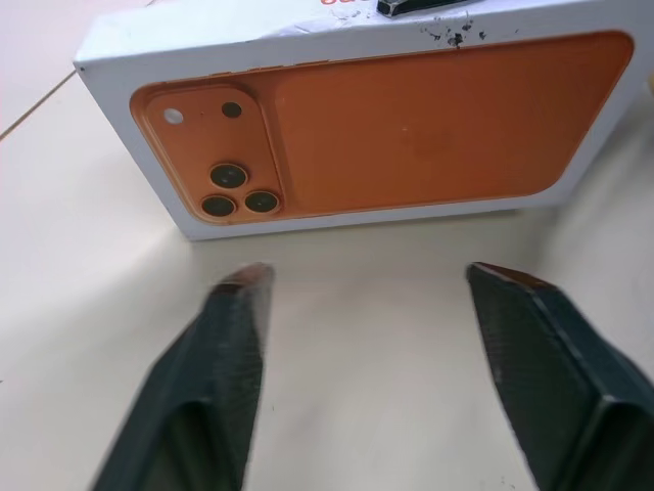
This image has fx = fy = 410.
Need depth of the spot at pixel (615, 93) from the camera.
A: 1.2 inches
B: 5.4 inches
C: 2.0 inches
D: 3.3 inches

B

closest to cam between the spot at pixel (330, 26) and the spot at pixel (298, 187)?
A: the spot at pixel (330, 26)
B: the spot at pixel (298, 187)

A

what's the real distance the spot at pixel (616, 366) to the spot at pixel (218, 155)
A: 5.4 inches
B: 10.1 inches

A

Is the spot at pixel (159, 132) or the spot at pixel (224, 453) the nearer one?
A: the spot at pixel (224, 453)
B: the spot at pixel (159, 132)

A

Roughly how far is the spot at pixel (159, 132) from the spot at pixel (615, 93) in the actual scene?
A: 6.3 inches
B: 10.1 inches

A

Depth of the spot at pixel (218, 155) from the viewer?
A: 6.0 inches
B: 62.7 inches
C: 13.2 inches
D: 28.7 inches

A

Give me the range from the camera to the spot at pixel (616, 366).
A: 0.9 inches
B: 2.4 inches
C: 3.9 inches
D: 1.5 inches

B

